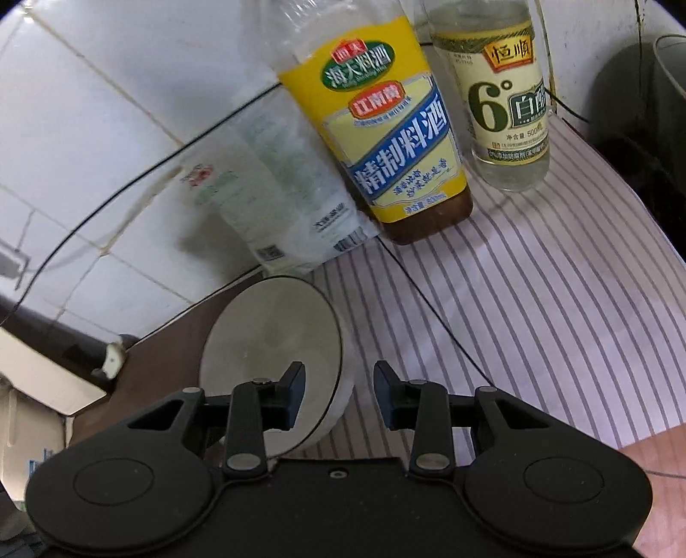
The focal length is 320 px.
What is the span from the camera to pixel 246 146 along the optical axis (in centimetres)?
20.3

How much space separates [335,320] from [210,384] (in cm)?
11.0

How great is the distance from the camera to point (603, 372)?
141mm

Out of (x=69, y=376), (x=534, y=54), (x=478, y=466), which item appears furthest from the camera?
(x=69, y=376)

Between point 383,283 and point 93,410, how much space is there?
1.756 feet

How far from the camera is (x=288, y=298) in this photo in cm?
20.4

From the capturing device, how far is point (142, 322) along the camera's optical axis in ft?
1.23

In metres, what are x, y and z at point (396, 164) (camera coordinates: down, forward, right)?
(-0.080, 0.179, 0.035)

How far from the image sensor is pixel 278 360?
0.20 meters

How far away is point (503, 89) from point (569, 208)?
107mm

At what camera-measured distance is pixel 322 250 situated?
0.25 meters

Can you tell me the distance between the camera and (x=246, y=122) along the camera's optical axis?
194mm

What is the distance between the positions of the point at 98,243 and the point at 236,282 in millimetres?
160

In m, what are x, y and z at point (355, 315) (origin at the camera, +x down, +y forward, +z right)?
(0.014, 0.244, 0.013)

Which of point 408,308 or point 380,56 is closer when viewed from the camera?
point 380,56

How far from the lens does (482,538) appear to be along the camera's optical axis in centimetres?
3.6

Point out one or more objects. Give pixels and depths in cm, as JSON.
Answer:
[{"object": "striped cloth", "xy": [536, 278], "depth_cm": 18.7}, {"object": "yellow-label bottle", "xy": [386, 141], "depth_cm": 16.5}, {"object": "bowl", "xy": [274, 339], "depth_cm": 20.7}]

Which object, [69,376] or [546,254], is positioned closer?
[546,254]
